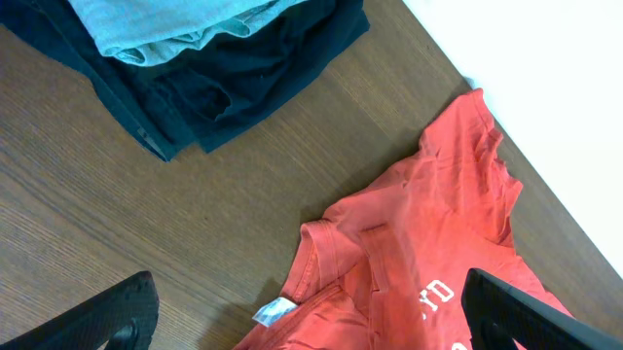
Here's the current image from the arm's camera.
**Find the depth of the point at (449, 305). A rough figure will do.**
412 mm

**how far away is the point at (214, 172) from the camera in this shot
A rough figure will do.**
303 mm

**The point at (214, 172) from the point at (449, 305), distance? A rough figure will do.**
342 mm

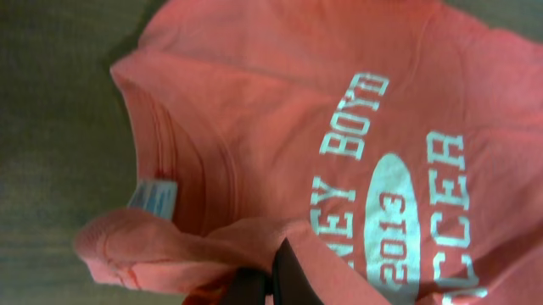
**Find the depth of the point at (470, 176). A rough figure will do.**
285 mm

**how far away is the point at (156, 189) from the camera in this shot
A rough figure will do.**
176 mm

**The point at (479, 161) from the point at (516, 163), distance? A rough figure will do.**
61 mm

